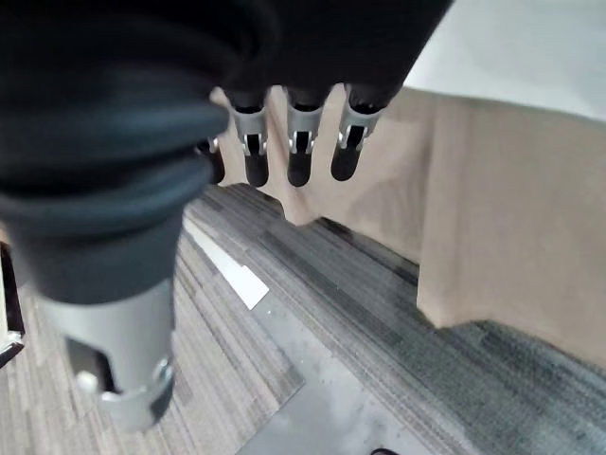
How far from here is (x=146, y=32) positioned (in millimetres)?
44

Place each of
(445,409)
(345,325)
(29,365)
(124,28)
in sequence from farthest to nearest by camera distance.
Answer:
(29,365), (345,325), (445,409), (124,28)

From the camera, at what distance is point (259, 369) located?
0.58 metres

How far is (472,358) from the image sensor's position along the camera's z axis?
45.6 centimetres

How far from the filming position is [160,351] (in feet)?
0.23

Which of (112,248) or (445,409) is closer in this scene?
(112,248)

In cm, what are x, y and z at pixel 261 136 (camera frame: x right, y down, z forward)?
(-1.8, -5.6, 15.2)

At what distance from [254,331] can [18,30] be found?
2.067 feet

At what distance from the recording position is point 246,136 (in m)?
0.15

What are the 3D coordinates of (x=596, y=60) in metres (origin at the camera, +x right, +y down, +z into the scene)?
(0.148, -0.091, 0.143)

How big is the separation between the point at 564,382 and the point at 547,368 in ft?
0.08

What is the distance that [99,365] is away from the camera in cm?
6.4

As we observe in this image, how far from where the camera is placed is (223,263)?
761 millimetres

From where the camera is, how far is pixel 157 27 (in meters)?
0.04

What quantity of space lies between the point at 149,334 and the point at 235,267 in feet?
2.24

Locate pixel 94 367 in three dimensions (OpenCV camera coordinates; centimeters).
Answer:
(-4.3, 2.6, 6.3)

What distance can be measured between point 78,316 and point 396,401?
0.51m

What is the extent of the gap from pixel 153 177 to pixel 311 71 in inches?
1.78

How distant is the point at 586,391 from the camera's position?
1.283ft

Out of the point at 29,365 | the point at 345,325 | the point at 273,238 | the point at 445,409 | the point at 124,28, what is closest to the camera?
the point at 124,28

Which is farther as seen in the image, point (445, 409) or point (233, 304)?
point (233, 304)

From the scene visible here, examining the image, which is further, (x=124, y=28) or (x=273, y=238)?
(x=273, y=238)

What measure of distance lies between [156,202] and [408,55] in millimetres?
70
